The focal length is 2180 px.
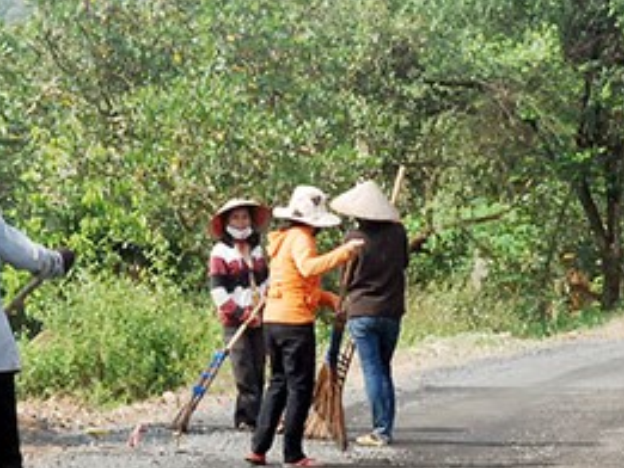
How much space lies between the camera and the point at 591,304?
34191mm

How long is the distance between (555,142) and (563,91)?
1.13 metres

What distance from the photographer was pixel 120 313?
72.0ft

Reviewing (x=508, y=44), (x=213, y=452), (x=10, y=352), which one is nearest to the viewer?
(x=10, y=352)

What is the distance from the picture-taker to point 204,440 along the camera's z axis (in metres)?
15.9

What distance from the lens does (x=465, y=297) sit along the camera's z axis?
33235mm

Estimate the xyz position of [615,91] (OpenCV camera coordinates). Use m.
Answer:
(4.35, -2.04, 31.55)

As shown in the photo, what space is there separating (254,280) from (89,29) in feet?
53.1

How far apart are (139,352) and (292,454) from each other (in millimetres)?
7808

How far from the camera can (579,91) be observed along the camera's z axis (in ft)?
105

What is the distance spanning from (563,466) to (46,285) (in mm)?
10883

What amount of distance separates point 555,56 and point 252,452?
1782 cm

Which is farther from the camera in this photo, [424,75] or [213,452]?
[424,75]

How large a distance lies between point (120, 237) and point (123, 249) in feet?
4.07

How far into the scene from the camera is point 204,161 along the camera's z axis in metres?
26.5

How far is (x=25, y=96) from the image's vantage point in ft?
82.9

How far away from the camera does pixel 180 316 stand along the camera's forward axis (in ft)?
73.8

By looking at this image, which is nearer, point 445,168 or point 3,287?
point 3,287

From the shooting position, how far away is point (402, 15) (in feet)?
107

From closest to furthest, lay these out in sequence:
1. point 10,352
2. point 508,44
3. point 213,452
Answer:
point 10,352 → point 213,452 → point 508,44

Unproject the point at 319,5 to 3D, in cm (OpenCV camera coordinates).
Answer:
(10, -336, 3223)

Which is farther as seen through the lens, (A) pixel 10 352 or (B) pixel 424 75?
(B) pixel 424 75

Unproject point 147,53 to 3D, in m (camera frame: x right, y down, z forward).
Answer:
(-2.38, -2.61, 31.48)
